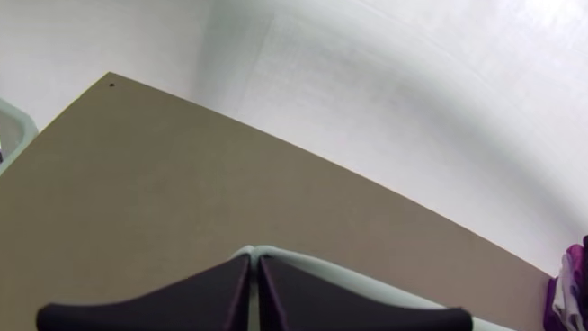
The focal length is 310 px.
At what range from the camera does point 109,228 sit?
9.17 inches

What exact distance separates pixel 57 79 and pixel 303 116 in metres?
0.448

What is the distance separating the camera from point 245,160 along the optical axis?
356 mm

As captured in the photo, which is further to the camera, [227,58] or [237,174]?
[227,58]

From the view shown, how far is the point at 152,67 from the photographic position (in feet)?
1.359

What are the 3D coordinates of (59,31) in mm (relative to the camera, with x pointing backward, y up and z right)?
(-367, 230, -373)

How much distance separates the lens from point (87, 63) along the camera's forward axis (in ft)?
1.340

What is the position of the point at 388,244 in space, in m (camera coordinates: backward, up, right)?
(-0.359, -0.094, 0.118)

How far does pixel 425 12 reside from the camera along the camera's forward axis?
32.7 cm

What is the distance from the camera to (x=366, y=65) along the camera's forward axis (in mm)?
390

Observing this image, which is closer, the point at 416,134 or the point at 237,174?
the point at 237,174

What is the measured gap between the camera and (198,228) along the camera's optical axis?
0.894ft

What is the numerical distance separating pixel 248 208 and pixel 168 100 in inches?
7.26

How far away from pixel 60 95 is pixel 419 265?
0.658 m

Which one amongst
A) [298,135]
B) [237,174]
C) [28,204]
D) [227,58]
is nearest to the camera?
[28,204]

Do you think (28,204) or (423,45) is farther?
(423,45)

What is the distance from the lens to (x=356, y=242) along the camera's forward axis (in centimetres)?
34.0

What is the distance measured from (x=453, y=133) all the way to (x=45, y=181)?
1.751 feet

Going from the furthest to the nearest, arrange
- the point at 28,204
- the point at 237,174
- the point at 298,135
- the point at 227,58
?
the point at 298,135 → the point at 227,58 → the point at 237,174 → the point at 28,204

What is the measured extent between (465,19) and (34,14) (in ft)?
2.136

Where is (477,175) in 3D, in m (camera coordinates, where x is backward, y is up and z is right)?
(-0.482, -0.014, 0.328)

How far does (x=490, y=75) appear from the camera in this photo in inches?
14.33

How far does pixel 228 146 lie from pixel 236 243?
12.8 centimetres
